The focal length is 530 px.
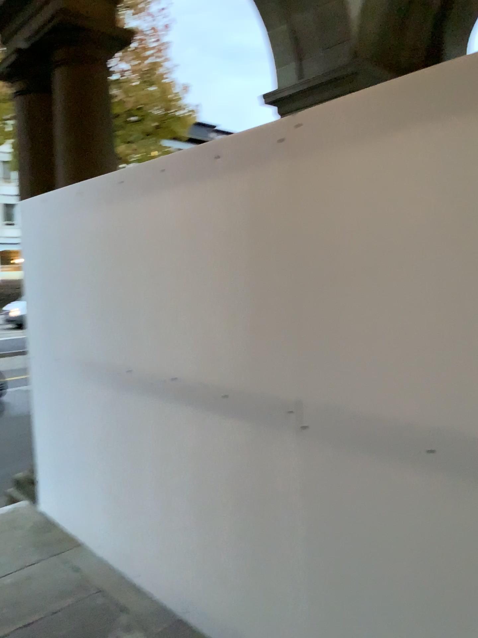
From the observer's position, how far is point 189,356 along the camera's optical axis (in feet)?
7.73

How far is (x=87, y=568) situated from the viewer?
2.83 metres

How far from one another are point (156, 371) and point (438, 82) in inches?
68.2

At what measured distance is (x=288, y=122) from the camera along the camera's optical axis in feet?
6.03

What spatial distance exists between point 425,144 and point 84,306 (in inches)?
86.5

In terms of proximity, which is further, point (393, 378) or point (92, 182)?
point (92, 182)

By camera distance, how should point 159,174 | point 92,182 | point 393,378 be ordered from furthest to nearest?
point 92,182, point 159,174, point 393,378

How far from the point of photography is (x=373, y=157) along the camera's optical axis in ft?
5.18

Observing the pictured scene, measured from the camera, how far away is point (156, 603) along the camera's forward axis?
8.43 ft

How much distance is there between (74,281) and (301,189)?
181cm

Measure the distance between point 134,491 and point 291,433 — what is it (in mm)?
1266

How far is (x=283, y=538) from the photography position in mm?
1982

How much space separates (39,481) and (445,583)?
3.16 m

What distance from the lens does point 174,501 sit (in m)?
2.52

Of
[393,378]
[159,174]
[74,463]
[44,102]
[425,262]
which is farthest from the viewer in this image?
[44,102]

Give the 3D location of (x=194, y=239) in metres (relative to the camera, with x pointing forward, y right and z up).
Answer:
(2.26, -0.19, 0.31)

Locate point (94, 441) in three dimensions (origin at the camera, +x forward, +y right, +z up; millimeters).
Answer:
(3139, -852, -767)

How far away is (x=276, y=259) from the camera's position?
1.91m

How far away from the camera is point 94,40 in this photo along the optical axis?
326 cm

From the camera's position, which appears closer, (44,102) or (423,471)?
(423,471)

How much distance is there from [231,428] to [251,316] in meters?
0.49

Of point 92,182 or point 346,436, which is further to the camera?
point 92,182

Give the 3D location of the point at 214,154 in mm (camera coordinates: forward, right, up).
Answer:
(2129, -96, 634)
